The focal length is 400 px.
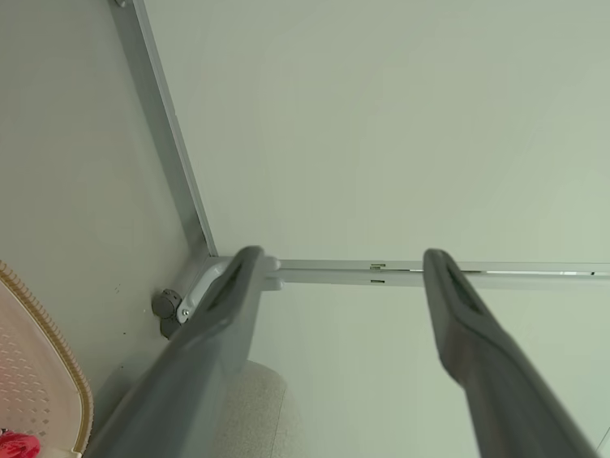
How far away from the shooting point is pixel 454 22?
25.20 inches

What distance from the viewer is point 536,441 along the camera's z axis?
55 mm

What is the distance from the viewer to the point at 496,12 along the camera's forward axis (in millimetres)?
621

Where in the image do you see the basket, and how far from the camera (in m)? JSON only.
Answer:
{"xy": [15, 342], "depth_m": 0.443}

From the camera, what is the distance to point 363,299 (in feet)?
3.360

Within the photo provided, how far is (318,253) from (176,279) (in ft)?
1.137

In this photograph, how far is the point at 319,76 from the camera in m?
0.730

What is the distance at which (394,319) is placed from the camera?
104.7cm

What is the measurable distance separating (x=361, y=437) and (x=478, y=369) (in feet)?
4.974

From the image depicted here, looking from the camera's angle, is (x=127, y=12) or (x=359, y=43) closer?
(x=359, y=43)

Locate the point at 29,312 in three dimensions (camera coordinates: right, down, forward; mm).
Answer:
(-278, 84, 412)

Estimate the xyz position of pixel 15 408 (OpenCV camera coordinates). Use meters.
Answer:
(-0.344, 0.213, 0.477)

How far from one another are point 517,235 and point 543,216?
66mm

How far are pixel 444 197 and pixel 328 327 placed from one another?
1.634 feet

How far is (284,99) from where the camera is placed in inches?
30.19

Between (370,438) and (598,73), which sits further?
(370,438)

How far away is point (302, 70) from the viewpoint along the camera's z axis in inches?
28.70
